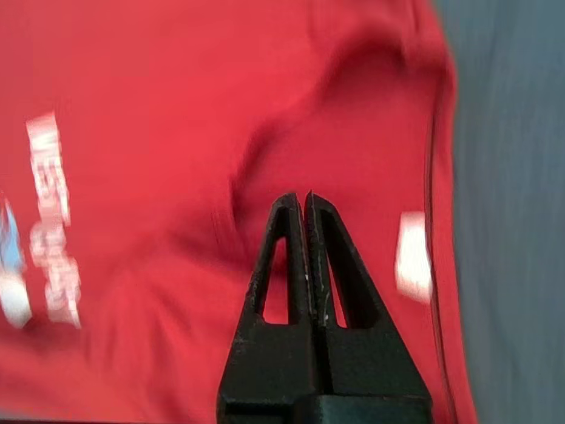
Operator: Give me the depth of the white tag. (in m) Round it.
Robot: Depth: 0.18 m.
Operator: Is the white tag small enough across to fit a 0.03 m opening? True or false?
Robot: True
Operator: Along its longest axis, how long is the white tag? (in m) Round it.
Robot: It's 0.04 m long.
